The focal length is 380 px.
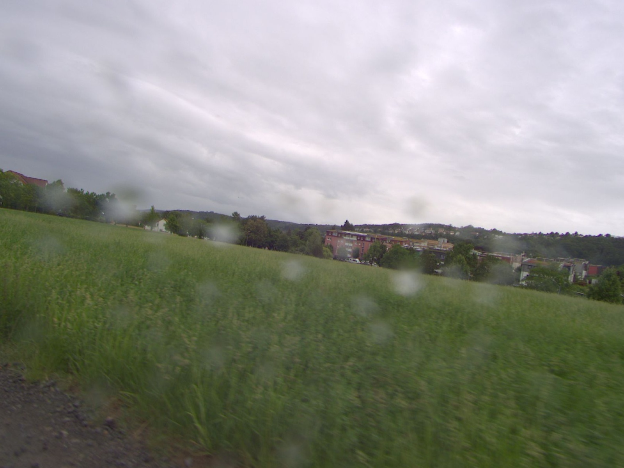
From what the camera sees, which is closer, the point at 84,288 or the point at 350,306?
the point at 84,288

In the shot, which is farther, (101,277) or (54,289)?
(101,277)

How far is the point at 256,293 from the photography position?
7.19 meters

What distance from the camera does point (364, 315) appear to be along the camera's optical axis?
7.09 meters

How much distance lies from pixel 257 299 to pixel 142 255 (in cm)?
542

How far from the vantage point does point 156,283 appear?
644 centimetres

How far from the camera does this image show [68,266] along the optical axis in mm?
6372

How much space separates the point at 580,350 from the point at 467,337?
1636 millimetres

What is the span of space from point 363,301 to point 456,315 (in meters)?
2.01

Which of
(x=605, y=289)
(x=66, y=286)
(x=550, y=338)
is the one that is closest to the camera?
(x=66, y=286)

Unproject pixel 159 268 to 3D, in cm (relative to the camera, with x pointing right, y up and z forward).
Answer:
(-349, -77, 877)

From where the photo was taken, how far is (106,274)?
24.2ft

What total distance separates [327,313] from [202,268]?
5174 millimetres

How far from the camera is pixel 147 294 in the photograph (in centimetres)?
565

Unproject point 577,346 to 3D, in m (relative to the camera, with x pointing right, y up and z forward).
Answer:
(4.67, -1.91, 6.73)

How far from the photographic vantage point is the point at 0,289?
5232mm

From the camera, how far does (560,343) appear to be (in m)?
6.05

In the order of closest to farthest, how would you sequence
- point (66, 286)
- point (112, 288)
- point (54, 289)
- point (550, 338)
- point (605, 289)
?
point (54, 289)
point (112, 288)
point (66, 286)
point (550, 338)
point (605, 289)

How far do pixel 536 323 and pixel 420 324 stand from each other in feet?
8.93

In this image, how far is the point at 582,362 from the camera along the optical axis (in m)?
4.90

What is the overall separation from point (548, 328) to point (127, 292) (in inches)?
300

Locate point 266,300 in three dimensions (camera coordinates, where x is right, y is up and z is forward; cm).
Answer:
(-76, -109, 646)

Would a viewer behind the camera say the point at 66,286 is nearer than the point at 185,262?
Yes
